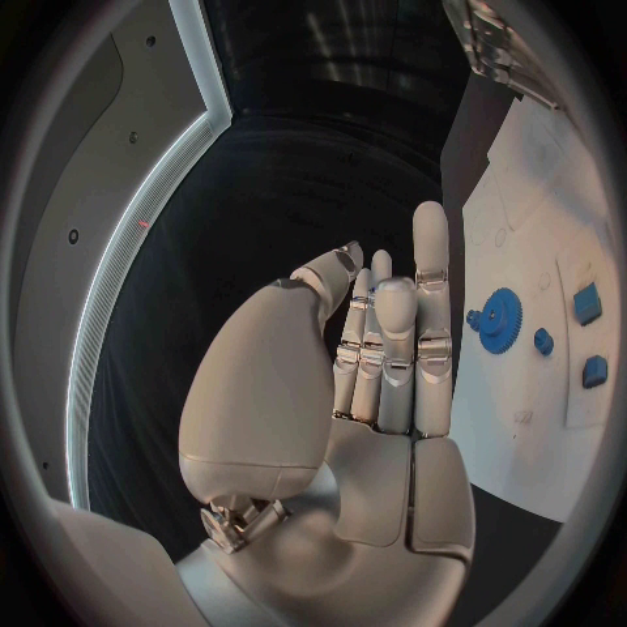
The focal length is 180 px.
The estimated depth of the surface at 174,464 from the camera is 49.8 cm.
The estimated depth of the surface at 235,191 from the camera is 83.3 cm.
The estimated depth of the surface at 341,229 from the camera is 69.5 cm.
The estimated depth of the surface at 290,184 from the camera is 79.2 cm.
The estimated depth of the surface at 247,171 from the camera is 86.6 cm.
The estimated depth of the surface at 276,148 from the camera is 89.7 cm.
